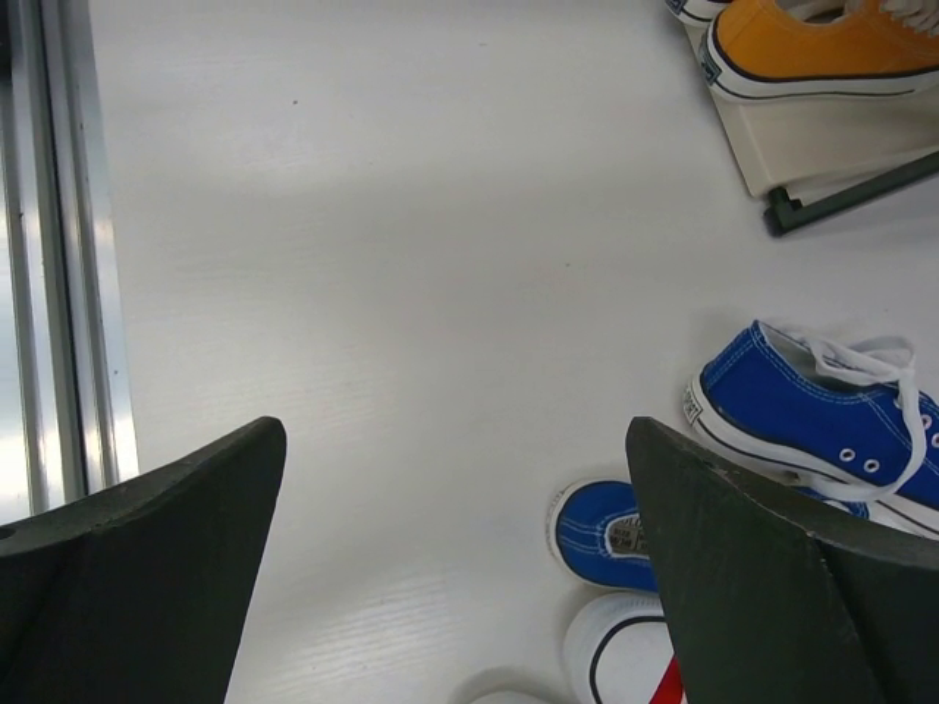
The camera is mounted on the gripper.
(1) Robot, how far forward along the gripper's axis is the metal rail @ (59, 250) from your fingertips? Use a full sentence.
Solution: Along the tool axis, the metal rail @ (59, 250) sits beyond the tool tip by 20.9 centimeters.
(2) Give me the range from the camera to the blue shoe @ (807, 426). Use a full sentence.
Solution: The estimated depth of the blue shoe @ (807, 426) from the camera is 34.0 centimeters.
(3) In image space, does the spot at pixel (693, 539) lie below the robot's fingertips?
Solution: Yes.
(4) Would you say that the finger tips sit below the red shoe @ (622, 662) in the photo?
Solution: No.
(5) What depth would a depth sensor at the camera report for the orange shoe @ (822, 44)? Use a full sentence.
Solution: From the viewpoint of this photo, the orange shoe @ (822, 44) is 38.4 centimeters away.
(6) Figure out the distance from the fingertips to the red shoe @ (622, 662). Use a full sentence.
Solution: From the fingertips, the distance to the red shoe @ (622, 662) comes to 25.0 centimeters.
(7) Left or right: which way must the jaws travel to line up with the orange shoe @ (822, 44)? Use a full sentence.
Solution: To reach the orange shoe @ (822, 44), the hand has to go right.
